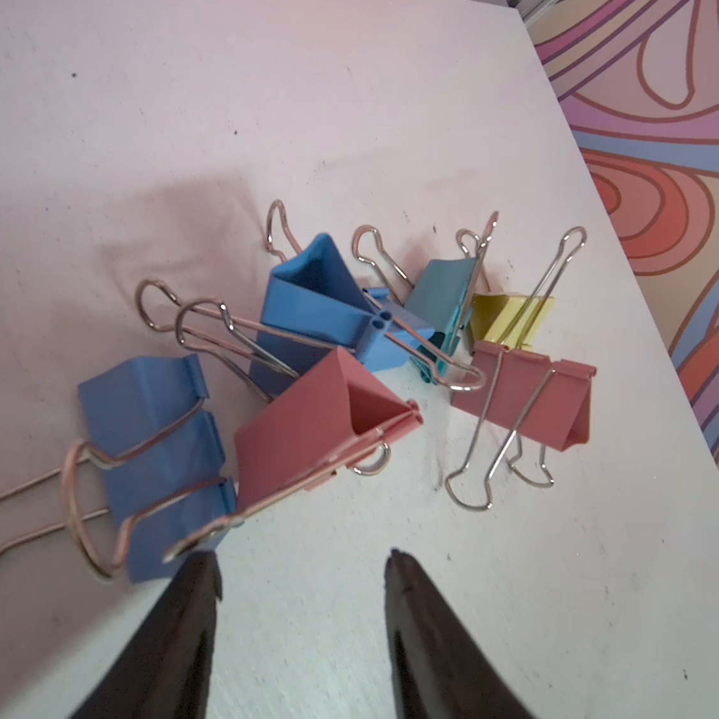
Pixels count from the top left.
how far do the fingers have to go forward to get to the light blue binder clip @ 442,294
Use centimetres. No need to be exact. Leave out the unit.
12
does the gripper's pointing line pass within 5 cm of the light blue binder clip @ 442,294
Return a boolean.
false
